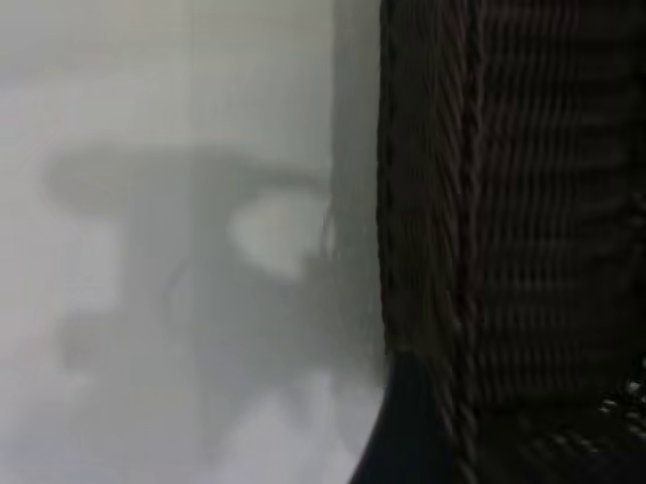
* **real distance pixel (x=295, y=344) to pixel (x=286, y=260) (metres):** 0.04
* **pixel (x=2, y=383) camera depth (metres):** 0.29
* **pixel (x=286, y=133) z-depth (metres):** 0.32
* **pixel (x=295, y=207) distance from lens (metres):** 0.32
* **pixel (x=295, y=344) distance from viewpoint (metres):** 0.32
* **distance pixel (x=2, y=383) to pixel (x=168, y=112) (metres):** 0.15
